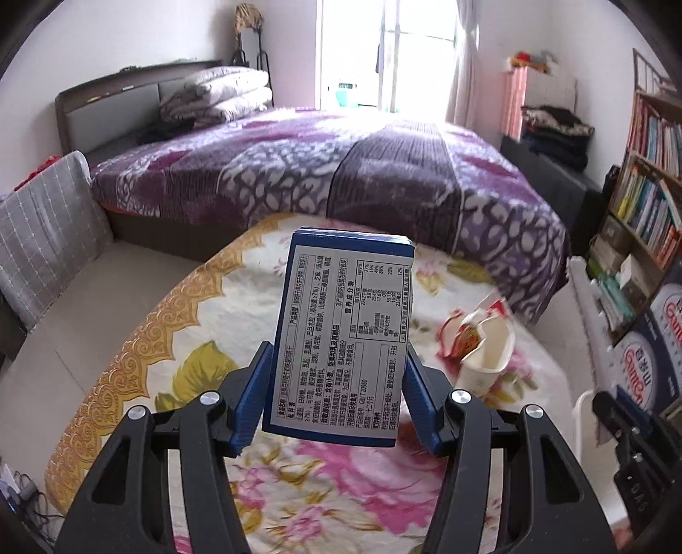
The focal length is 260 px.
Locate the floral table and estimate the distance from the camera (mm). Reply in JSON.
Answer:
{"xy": [162, 341], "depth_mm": 291}

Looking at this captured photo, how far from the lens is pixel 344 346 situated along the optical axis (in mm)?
104

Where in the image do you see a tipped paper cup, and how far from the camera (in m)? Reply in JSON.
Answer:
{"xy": [489, 353], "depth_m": 0.211}

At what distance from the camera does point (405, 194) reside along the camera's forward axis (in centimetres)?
47.2

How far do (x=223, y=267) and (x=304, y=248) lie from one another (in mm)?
330

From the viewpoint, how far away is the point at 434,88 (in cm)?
176.1

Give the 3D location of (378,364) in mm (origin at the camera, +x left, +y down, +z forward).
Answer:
(-17, 33, 101)

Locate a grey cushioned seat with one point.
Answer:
[43, 238]

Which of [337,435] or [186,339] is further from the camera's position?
[186,339]

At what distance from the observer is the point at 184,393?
0.242 meters

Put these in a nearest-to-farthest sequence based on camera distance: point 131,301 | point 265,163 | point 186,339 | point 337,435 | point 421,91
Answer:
point 337,435, point 186,339, point 265,163, point 131,301, point 421,91

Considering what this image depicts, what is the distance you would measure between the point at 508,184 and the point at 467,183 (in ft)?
0.501

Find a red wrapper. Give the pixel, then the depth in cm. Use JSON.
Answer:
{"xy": [454, 336], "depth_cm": 29.2}

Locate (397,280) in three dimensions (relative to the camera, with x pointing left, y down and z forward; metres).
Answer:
(-0.027, -0.001, 0.110)

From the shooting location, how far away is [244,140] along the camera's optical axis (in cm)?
74.3

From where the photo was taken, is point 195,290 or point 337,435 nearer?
point 337,435

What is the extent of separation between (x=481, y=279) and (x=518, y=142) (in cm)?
179.2

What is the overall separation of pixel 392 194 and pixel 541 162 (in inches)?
54.88

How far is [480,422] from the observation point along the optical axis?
0.202ft

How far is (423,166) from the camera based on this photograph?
53.4 centimetres

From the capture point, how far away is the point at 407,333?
10.5 cm

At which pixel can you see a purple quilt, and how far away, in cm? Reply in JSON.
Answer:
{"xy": [341, 170], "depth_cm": 50.8}
